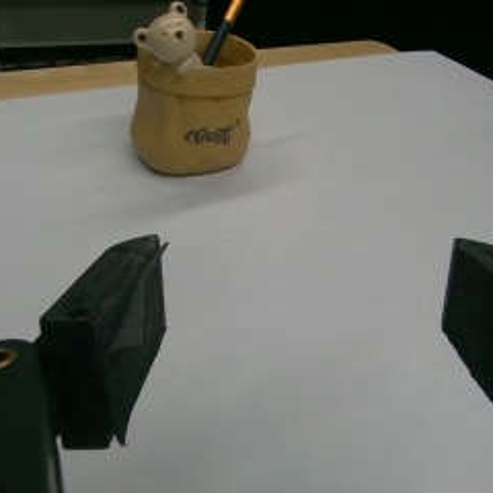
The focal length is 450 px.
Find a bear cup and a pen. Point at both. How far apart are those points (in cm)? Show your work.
Bear cup: pixel (190, 120), depth ≈ 28.4 cm
Pen: pixel (222, 31), depth ≈ 30.4 cm
Offset across the image ≈ 6.9 cm
Depth offset = 30.4 − 28.4 = 2.0 cm
Distance = √(offset across the image² + depth offset²) = √(6.9² + 2.0²) = 7.2 cm
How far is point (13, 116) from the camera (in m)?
0.340
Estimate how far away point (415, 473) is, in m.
0.187
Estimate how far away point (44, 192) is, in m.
0.279
